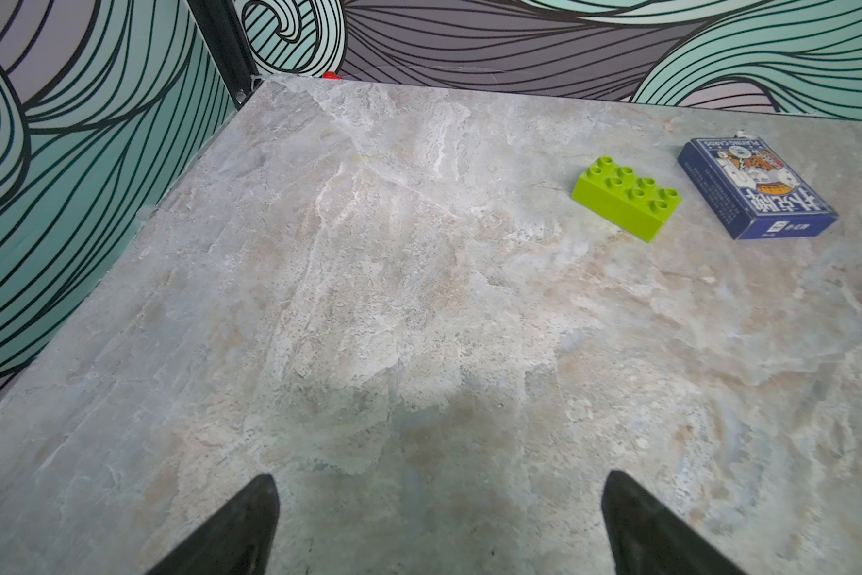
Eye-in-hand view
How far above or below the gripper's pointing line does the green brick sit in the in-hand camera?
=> 1.6 in up
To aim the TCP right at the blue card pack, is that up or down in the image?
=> up
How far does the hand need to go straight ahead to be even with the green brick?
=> 6.8 in
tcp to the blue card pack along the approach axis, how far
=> 6.7 in
